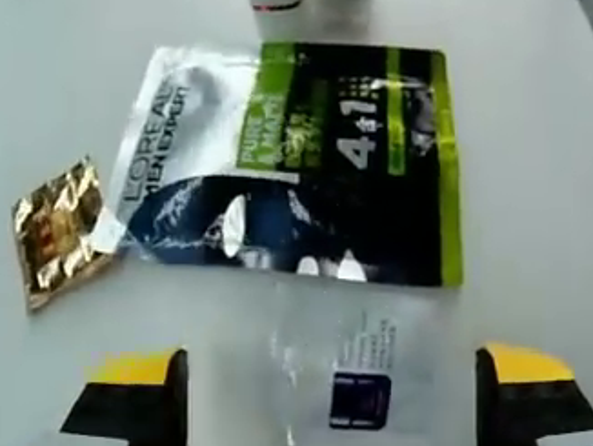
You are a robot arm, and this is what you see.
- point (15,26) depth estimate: 23.8 centimetres
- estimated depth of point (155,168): 16.9 centimetres
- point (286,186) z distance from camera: 15.8 centimetres
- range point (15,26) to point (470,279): 38.3 centimetres
